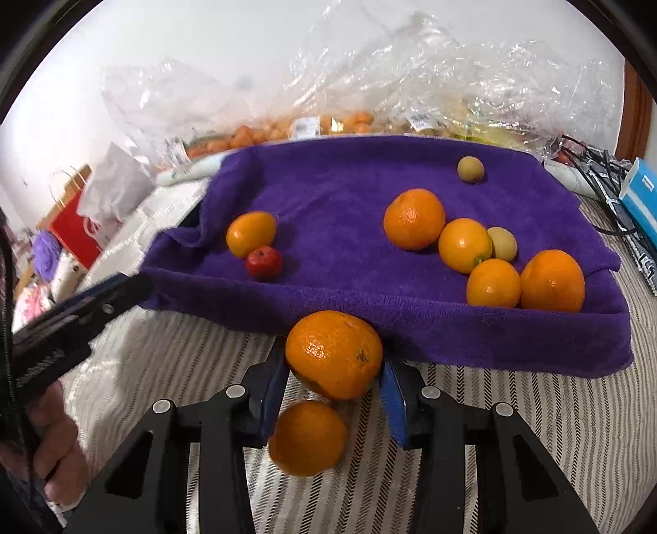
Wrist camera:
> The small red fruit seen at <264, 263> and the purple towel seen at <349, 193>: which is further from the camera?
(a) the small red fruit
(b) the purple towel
(b)
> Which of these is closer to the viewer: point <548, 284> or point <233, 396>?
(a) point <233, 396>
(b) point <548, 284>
(a)
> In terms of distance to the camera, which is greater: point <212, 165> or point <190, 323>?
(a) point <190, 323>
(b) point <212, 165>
(b)
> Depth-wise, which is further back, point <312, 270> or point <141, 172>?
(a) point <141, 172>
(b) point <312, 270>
(a)
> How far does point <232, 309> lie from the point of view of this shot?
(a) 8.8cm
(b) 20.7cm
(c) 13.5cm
(c)
